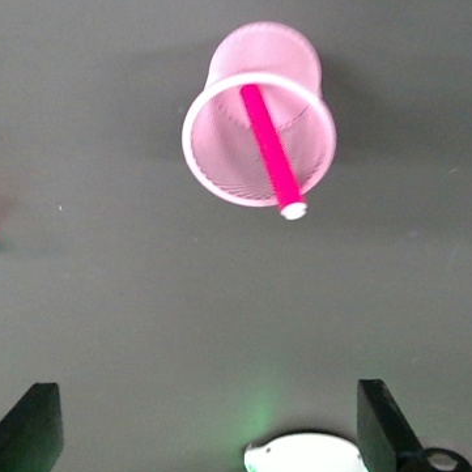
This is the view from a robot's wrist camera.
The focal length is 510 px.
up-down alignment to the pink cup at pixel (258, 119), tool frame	Up by 4.5 in.
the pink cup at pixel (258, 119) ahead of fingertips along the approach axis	6.6 in.
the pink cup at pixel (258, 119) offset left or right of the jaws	Right by 0.8 in.
